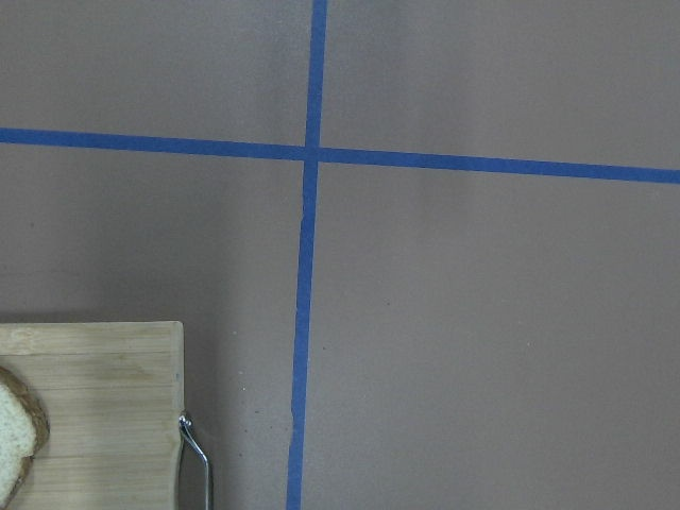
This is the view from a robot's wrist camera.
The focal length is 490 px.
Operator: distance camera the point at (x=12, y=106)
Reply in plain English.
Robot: I'd say 33.1 cm.
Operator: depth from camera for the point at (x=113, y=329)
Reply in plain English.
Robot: 32.2 cm.
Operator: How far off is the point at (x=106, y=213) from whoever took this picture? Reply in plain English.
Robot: I'd say 33.7 cm.
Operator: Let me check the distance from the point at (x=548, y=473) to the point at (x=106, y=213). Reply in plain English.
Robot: ~37.0 cm
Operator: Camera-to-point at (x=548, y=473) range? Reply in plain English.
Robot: 36.3 cm, roughly.
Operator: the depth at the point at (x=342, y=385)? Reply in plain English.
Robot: The point at (x=342, y=385) sits about 35.1 cm away.
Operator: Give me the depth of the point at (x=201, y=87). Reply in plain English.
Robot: Its depth is about 33.9 cm.
